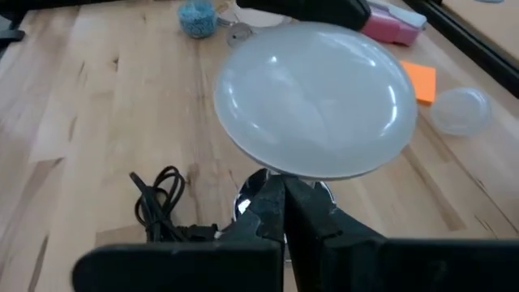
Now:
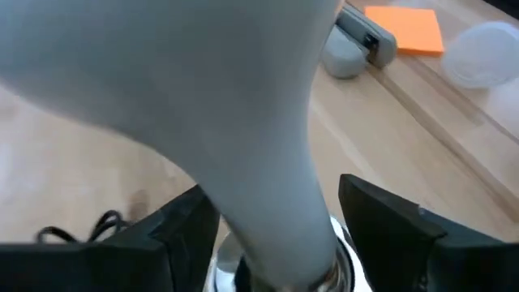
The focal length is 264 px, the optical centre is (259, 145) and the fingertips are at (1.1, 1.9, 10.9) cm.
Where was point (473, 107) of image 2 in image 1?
[446, 148]
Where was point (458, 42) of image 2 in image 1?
[442, 98]
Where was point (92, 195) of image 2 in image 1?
[162, 161]
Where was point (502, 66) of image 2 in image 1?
[469, 121]
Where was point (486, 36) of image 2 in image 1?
[461, 98]
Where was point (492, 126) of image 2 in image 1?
[456, 164]
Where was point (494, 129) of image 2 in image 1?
[457, 166]
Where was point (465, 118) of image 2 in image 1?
[437, 155]
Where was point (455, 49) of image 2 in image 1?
[440, 103]
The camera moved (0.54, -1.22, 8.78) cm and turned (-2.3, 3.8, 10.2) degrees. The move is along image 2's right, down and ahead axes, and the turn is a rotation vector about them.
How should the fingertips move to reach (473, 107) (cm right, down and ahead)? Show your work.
Same point in image 1: (446, 148)
Lens distortion: small
With the camera's turn undone = (446, 148) rotated by (2.3, -3.8, -10.2) degrees = (418, 107)
Shift in x = 418 - 473 = -55 px
Pixels from centre = 418 - 259 = 159 px
Depth = (focal length · move right - pixels from centre · move ahead) / shift = (264 · 0.54 - 159 · 8.78) / (-55) = (142.56 - 1396.02) / (-55) = -1253.46 / (-55) = 22.8 cm
Right of the camera ≈ 18.7 cm
Down from the camera ≈ -3.3 cm
From the fingertips = (right, down, depth) - fingertips = (18.7, -3.3, 22.8) - (1.1, 1.9, 10.9) = (17.6, -5.2, 11.9) cm
Between the fingers? no
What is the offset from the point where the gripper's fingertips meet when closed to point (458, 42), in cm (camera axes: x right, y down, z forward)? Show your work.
Same point in image 1: (442, 98)
Lens distortion: small
With the camera's turn undone = (442, 98) rotated by (2.3, -3.8, -10.2) degrees = (407, 60)
Shift in x = 407 - 458 = -51 px
Pixels from centre = 407 - 259 = 148 px
Depth = (focal length · move right - pixels from centre · move ahead) / shift = (264 · 0.54 - 148 · 8.78) / (-51) = (142.56 - 1299.44) / (-51) = -1156.88 / (-51) = 22.7 cm
Right of the camera ≈ 17.3 cm
Down from the camera ≈ -9.0 cm
From the fingertips = (right, down, depth) - fingertips = (17.3, -9.0, 22.7) - (1.1, 1.9, 10.9) = (16.2, -10.9, 11.8) cm
Between the fingers? no
